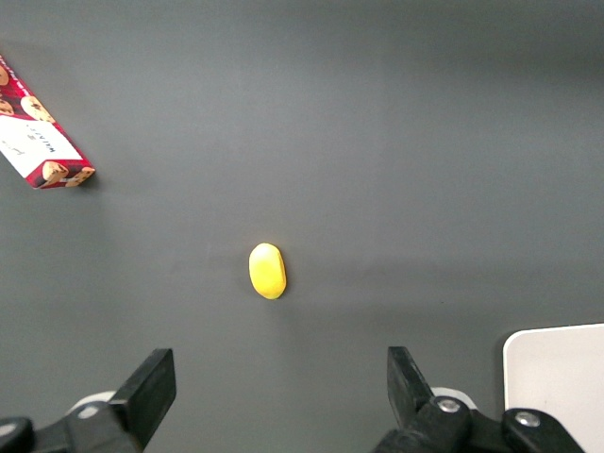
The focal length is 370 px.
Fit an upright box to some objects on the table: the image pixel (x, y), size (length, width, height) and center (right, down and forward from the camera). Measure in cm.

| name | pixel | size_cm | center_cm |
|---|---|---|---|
| yellow plastic egg | [266, 264] | [8.3, 4.8, 4.0] | [-5.0, 6.7, 54.3] |

